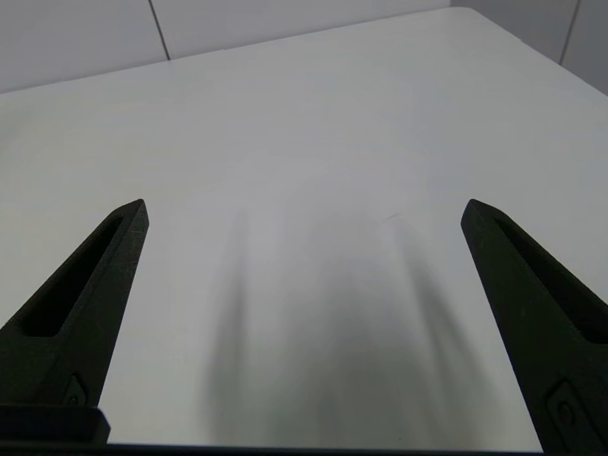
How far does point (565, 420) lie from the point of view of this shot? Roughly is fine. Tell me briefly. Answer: Around 0.09 metres.
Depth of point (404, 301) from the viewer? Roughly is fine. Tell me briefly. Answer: Roughly 0.23 metres.
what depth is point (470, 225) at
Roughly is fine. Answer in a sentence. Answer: The camera is 0.13 metres from point (470, 225).
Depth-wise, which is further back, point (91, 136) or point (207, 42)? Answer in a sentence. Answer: Point (207, 42) is farther.
